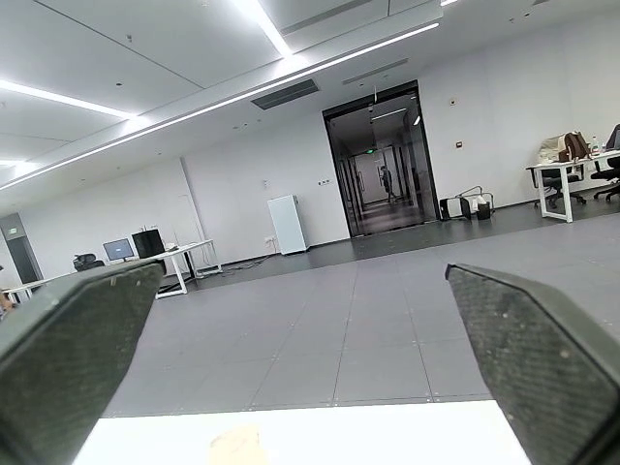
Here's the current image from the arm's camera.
point column 102, row 395 distance from viewpoint	66mm.
point column 464, row 309 depth value	87mm.
Distance (point column 527, row 413, point column 102, row 395)	93mm.
range to point column 138, row 327	80mm.
